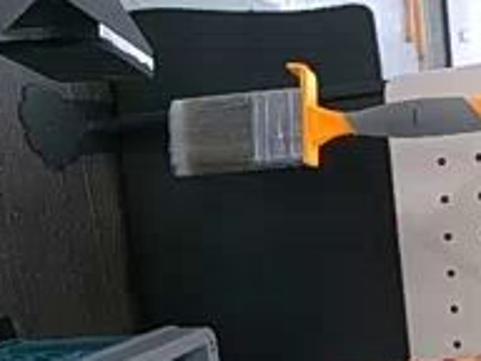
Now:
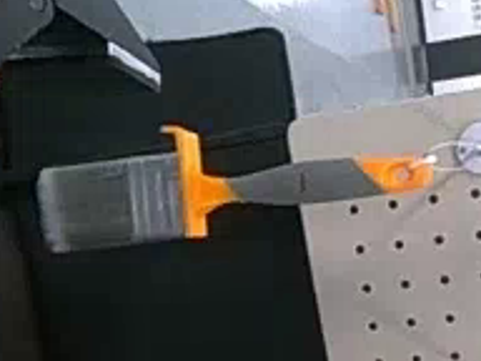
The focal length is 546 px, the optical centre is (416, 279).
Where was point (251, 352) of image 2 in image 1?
[330, 298]
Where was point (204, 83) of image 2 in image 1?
[298, 51]
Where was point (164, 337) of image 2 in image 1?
[247, 281]
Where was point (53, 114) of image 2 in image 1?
[160, 71]
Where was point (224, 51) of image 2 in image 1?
[317, 22]
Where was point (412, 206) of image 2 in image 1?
out of view
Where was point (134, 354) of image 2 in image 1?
[217, 297]
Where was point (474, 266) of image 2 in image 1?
out of view
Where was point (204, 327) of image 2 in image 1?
[286, 272]
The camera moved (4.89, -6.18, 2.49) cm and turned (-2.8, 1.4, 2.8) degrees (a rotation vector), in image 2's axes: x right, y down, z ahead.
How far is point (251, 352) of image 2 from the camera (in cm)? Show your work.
Match in image 1: (330, 298)
Lens distortion: small
Corrected for the turn = (330, 298) rotated by (2.8, -1.4, -2.8) degrees = (317, 276)
Disparity in y = 276 - 352 = -76 px
Pixels from centre = 276 - 279 = -3 px
Depth = (focal length × move down - pixels from centre × move ahead) / disparity = (546 × (-6.18) - (-3) × 2.49) / (-76) = (-3374.28 - (-7.47)) / (-76) = -3366.81 / (-76) = 44.3 cm
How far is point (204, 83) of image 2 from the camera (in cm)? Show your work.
Match in image 1: (298, 51)
Lens distortion: small
Corrected for the turn = (298, 51) rotated by (2.8, -1.4, -2.8) degrees = (269, 24)
Disparity in x = 269 - 204 = 65 px
Pixels from centre = 269 - 416 = -147 px
Depth = (focal length × move right - pixels from centre × move ahead) / disparity = (546 × 4.89 - (-147) × 2.49) / 65 = (2669.94 - (-366.03)) / 65 = 3035.97 / 65 = 46.7 cm
